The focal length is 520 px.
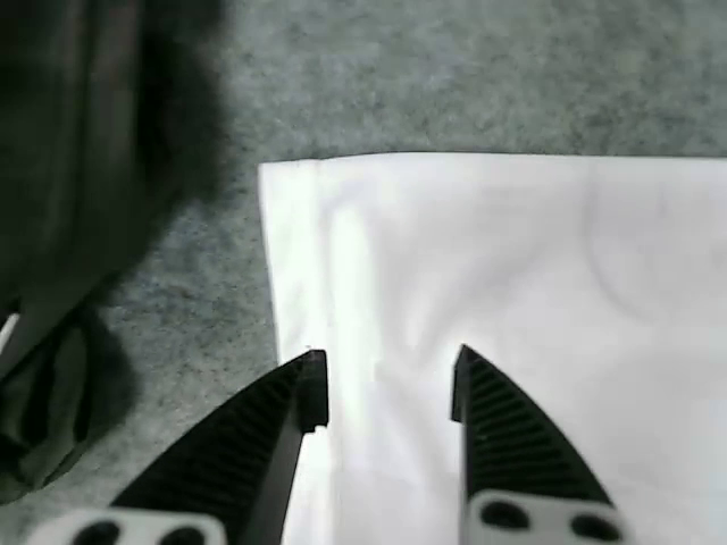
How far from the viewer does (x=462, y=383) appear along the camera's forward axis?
11.4cm

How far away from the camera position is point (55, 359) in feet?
0.556

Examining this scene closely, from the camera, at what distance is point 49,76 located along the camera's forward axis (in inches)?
4.80

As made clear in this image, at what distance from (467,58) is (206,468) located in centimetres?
14.4

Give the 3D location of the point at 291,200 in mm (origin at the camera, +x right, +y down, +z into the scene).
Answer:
(-20, -22, 171)

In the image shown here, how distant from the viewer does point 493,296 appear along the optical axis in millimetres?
176

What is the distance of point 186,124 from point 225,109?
0.013 m

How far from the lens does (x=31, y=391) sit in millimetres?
167

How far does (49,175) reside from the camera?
0.373 feet

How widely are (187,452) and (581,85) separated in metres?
0.160

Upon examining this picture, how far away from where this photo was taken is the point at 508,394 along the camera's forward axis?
0.106 m

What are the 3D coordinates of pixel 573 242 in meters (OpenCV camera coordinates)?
(0.075, -0.009, 0.175)

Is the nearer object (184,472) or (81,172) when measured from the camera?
(184,472)

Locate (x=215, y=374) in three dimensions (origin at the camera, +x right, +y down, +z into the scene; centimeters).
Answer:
(-4.6, 3.6, 17.7)

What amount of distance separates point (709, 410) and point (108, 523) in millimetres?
196

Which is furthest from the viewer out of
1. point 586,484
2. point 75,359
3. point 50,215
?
point 75,359

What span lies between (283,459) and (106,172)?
3.10 inches

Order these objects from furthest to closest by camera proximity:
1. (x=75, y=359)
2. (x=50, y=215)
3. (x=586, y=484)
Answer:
(x=75, y=359) → (x=50, y=215) → (x=586, y=484)

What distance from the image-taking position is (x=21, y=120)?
12.0 cm

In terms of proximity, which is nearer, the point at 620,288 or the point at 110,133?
the point at 110,133

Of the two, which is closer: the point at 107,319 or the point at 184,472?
the point at 184,472

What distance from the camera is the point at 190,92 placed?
6.58 inches

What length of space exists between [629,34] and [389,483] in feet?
0.561
